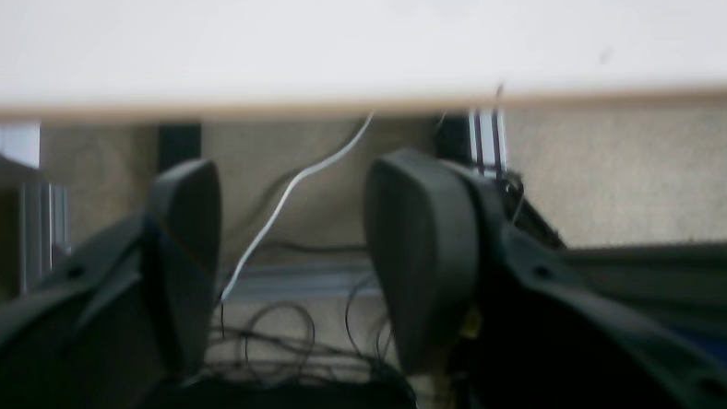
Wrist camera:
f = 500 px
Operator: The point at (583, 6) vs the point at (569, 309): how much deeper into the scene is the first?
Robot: about 4.2 inches
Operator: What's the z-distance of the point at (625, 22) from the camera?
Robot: about 7.0 inches
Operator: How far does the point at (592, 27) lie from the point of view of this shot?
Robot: about 7.0 inches
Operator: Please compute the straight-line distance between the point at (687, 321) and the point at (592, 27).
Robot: about 9.1 inches
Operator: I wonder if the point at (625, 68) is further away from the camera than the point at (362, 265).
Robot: nope
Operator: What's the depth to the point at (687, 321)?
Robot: about 12.7 inches
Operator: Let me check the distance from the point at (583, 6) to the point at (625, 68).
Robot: about 1.0 inches
